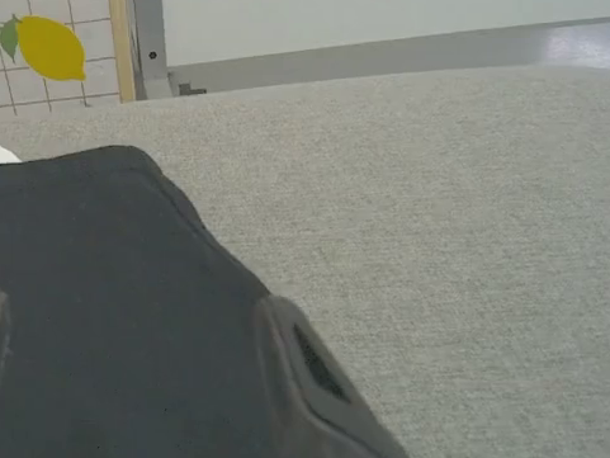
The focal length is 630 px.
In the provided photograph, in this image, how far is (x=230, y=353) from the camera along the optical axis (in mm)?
184

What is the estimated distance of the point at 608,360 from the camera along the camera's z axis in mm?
210

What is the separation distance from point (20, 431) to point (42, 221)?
0.301 feet

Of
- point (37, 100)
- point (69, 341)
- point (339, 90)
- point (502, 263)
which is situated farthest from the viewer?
point (37, 100)

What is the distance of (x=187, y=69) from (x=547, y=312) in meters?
0.883

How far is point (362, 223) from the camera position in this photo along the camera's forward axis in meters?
0.248

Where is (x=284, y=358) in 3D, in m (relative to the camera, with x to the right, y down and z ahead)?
(-0.003, 0.019, 0.096)

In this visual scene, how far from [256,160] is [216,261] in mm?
80

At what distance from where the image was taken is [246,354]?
0.184 m

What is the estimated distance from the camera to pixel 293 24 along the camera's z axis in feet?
3.300

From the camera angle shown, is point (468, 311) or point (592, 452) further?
point (468, 311)

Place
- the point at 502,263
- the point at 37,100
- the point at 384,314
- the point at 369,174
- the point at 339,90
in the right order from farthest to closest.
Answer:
the point at 37,100 → the point at 339,90 → the point at 369,174 → the point at 502,263 → the point at 384,314

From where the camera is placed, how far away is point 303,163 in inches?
11.08

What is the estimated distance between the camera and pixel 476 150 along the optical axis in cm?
30.2

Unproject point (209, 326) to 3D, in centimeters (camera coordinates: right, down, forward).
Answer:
(-2.8, 3.0, 19.0)

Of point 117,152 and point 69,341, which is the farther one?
point 117,152

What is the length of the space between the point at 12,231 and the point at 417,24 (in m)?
0.949

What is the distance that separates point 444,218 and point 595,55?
3.481ft

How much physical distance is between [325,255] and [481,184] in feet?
0.267

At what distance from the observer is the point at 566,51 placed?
1.175m

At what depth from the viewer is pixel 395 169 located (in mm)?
282

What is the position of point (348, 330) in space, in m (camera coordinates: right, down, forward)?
(0.012, 0.031, 0.202)

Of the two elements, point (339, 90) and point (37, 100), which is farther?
point (37, 100)
